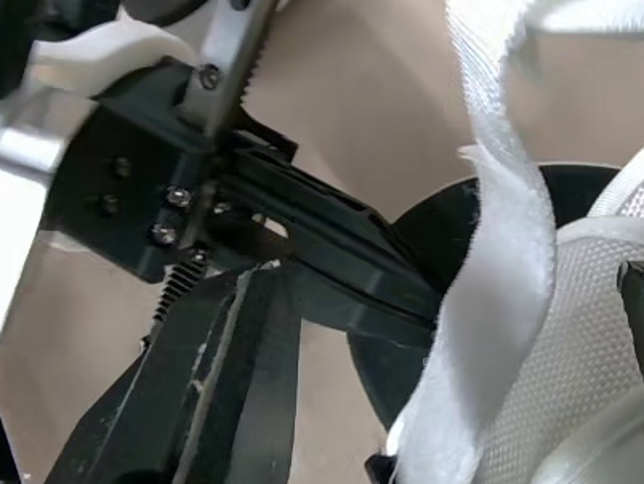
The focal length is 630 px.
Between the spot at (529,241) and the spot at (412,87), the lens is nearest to the spot at (529,241).
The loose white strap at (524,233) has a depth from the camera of 8.3 centimeters.
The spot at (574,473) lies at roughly 9.4 centimeters from the camera.
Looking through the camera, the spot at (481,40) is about 7.8 centimeters away.
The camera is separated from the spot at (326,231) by 15.5 centimeters.
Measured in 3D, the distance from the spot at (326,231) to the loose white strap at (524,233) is 7.6 centimeters.
